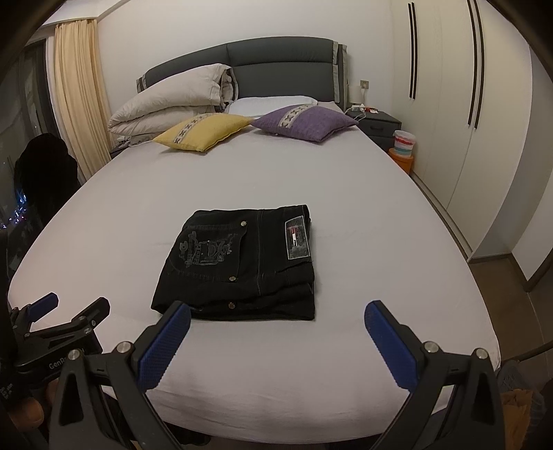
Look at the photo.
Prompt: How much extra distance from the camera does the bucket at (403, 147) have compared with pixel (324, 316)? Measure in mm. Roughly is fine.
Response: 1120 millimeters

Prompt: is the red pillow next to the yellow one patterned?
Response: The pillow next to the yellow one is purple, not red, and it does have a patterned band.

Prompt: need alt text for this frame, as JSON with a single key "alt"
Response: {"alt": "Wide-angle view of a bedroom with a folded black garment on a white-covered bed and gripper fingers with blue pads in the foreground"}

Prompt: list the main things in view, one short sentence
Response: A bed with a dark headboard, a folded black garment, yellow and purple pillows, folded bedding, a nightstand, a wardrobe, a curtain and black gripper parts with blue pads.

Prompt: Does pixel (358, 132) or pixel (302, 61) sit farther from the camera?
Response: pixel (302, 61)

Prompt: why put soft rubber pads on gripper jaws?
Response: Soft pads add friction and conform to the object, so it can be held securely with less force and less risk of damage.

